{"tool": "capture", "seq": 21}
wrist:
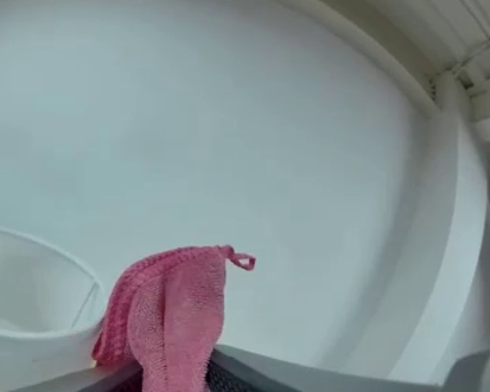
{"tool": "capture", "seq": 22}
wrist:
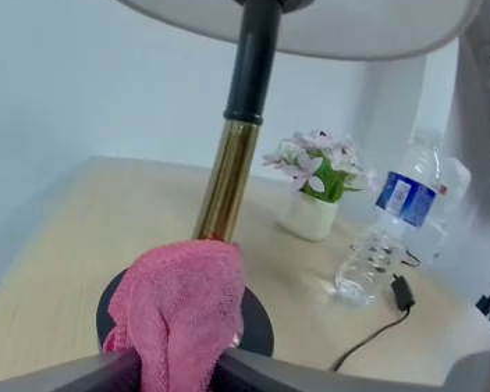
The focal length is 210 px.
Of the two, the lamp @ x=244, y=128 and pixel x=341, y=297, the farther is pixel x=341, y=297.
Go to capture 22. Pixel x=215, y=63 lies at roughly 729 millimetres from the camera.
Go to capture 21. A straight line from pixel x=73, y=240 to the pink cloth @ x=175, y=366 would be 805 millimetres long.
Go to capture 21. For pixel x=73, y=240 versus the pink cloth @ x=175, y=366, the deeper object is pixel x=73, y=240.
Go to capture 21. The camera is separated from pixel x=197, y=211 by 769 millimetres.
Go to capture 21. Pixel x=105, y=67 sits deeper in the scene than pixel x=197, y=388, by 626 millimetres.
